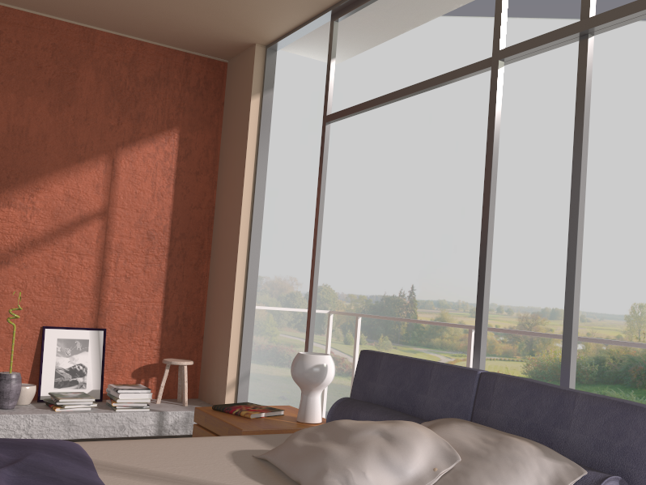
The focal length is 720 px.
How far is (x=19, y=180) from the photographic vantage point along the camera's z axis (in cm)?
541

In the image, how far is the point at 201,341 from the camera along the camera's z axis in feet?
19.9

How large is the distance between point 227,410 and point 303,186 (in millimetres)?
19552

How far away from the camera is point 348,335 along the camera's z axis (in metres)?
22.4

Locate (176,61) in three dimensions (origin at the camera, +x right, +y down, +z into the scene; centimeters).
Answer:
(-121, -150, 603)

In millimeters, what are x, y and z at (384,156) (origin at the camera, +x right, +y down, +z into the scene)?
(1961, -2713, 22676)

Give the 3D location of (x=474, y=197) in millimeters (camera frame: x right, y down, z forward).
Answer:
(4706, -1381, 22087)

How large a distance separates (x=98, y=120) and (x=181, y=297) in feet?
5.09

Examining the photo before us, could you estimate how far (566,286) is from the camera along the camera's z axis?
9.62ft

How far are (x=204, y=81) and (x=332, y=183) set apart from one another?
55.1ft

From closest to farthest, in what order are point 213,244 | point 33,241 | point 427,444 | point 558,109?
point 427,444 → point 33,241 → point 213,244 → point 558,109

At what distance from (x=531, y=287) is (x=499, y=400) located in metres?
19.8

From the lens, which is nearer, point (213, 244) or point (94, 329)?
point (94, 329)

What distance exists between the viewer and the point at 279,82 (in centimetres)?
2348

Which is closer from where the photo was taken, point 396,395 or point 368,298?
point 396,395

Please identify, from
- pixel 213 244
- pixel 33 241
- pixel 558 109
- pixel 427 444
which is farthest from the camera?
pixel 558 109

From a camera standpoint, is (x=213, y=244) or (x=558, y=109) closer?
(x=213, y=244)

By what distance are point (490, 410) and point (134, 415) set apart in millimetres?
3331

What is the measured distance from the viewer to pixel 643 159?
69.9 ft

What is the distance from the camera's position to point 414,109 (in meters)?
22.7

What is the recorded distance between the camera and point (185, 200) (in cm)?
604

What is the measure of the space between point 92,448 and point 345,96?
2114 centimetres

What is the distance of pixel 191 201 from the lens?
6.06m
